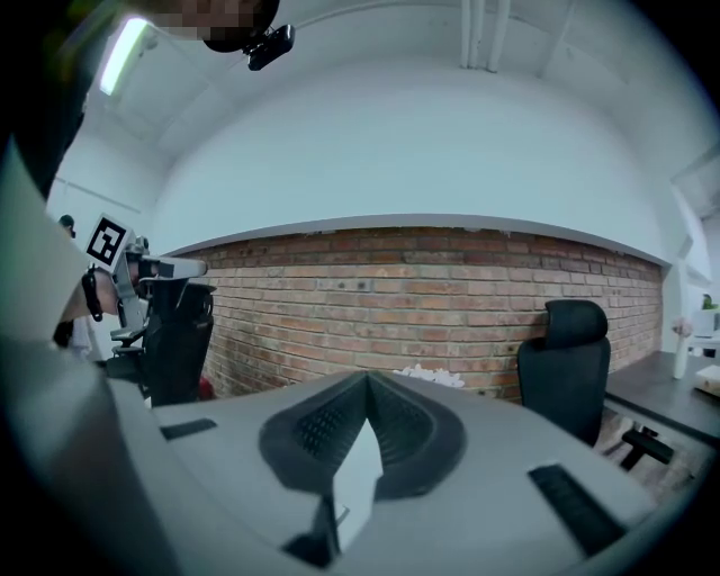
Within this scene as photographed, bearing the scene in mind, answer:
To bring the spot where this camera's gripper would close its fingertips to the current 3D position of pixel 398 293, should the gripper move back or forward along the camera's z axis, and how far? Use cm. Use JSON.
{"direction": "forward", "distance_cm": 54.2}

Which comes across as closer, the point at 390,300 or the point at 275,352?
the point at 390,300

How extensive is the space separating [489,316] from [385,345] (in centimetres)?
42.3

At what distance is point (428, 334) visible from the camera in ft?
1.991

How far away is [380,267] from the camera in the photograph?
0.675 meters

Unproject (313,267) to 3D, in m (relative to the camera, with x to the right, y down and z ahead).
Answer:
(-0.234, -0.088, 0.739)

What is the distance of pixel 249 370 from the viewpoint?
757 mm

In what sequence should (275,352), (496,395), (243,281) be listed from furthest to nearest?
(243,281) > (275,352) > (496,395)

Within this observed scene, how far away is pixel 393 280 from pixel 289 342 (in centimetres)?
54.0

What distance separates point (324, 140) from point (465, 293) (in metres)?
0.931

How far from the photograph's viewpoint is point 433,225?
59.4 centimetres

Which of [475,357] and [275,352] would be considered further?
[275,352]

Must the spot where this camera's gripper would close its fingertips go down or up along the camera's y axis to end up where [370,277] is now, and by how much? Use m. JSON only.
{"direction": "up", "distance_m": 0.091}

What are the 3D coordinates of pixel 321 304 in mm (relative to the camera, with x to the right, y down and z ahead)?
(-190, 75, 710)

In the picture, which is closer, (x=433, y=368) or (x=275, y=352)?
(x=433, y=368)

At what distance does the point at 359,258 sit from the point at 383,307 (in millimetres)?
225

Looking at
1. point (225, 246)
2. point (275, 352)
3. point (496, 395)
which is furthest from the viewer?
point (225, 246)

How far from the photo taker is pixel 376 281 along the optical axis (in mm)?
672

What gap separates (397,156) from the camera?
0.565 meters

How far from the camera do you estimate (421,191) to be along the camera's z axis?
53.1cm

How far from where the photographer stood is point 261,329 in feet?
2.508

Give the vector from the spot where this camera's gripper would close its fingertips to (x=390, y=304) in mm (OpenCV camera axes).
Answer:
(105, 15, 543)

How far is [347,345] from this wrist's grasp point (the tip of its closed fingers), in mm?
594

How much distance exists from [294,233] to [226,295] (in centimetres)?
59.9

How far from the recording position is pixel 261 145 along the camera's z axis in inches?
29.94

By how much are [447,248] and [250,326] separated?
101.1cm

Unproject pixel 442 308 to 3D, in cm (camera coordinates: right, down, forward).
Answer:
(29.1, 8.4, 60.7)
